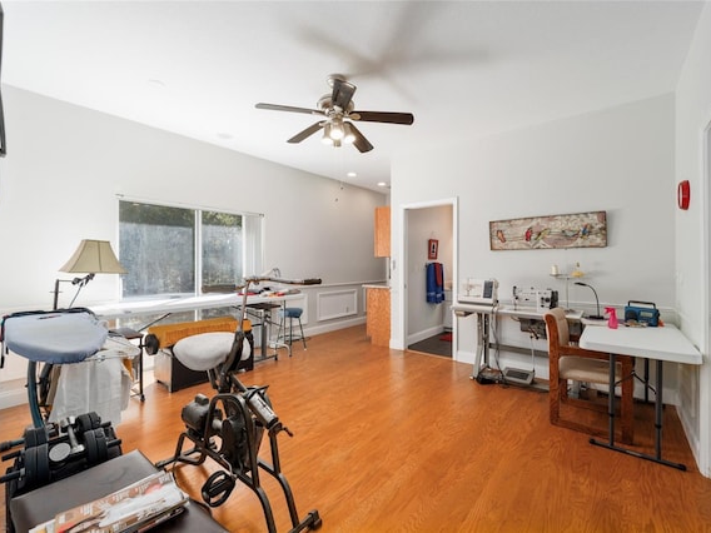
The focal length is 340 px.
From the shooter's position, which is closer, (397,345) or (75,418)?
(75,418)

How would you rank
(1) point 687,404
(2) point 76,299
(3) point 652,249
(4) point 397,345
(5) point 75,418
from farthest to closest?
(4) point 397,345 → (2) point 76,299 → (3) point 652,249 → (1) point 687,404 → (5) point 75,418

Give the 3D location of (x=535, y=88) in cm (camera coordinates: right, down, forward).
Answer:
(157, -155, 291)

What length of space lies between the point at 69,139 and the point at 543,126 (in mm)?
4808

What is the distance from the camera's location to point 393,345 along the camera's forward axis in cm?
491

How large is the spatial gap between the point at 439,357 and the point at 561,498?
2.61 meters

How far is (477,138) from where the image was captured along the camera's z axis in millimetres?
4030

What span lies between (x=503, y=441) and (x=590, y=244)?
2128 mm

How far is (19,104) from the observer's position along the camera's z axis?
10.4 feet

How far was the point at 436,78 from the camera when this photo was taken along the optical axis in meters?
2.80

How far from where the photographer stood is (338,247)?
6468mm

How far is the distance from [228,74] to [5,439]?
3.17 metres

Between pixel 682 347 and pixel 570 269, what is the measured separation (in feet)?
4.91

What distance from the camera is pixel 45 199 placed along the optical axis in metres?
3.34

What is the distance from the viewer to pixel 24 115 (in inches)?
126

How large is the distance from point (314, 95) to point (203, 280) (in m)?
2.79

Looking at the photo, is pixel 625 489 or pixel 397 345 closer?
pixel 625 489

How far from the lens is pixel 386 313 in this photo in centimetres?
516

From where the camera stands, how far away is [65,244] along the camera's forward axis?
3456 millimetres

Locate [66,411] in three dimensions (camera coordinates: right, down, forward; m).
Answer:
(-1.41, 0.71, 1.75)

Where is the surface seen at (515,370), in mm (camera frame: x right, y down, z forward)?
(1742, 1134, 3651)

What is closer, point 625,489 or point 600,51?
point 625,489

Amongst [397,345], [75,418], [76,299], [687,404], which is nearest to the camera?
[75,418]
